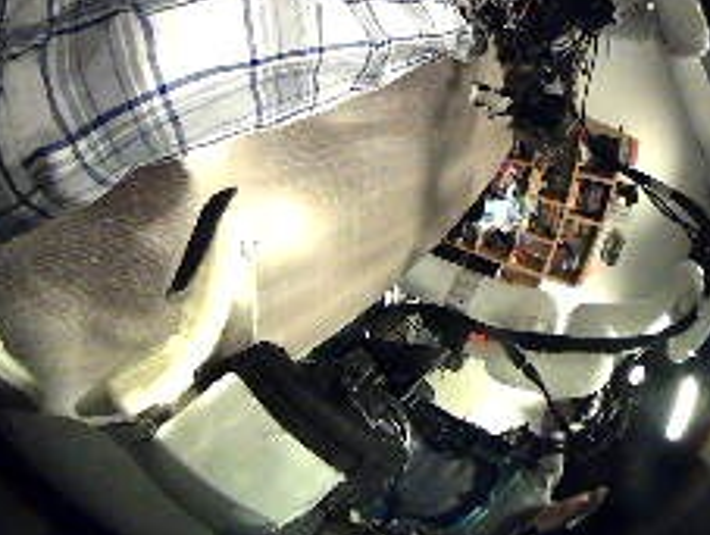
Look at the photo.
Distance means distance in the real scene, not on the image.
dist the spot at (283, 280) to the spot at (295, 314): 4 cm.
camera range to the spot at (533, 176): 172 cm.
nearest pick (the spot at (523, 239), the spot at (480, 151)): The spot at (480, 151).
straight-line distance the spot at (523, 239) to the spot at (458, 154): 250 cm.
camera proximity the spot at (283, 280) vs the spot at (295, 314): The spot at (283, 280).
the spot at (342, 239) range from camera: 21 cm.
